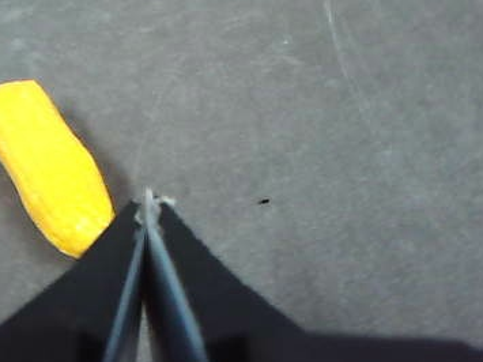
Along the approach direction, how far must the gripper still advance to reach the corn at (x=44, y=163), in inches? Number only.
5.6
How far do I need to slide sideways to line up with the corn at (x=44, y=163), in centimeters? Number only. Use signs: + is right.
-5.0
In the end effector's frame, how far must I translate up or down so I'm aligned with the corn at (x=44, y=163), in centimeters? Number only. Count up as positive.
-6.2
